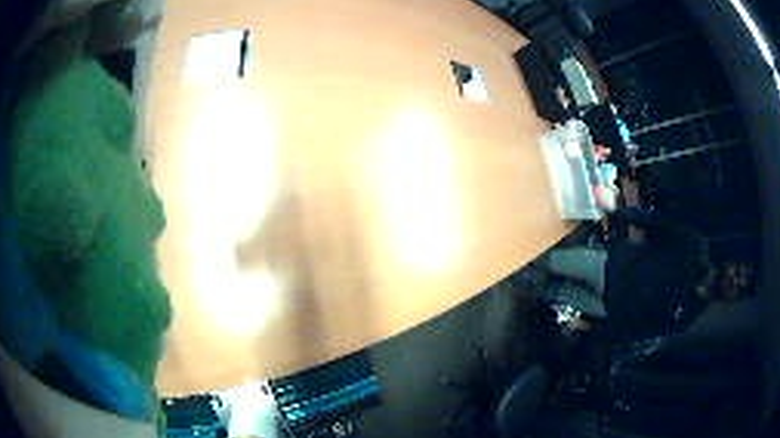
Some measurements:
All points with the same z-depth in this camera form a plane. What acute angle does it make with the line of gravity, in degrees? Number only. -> 61
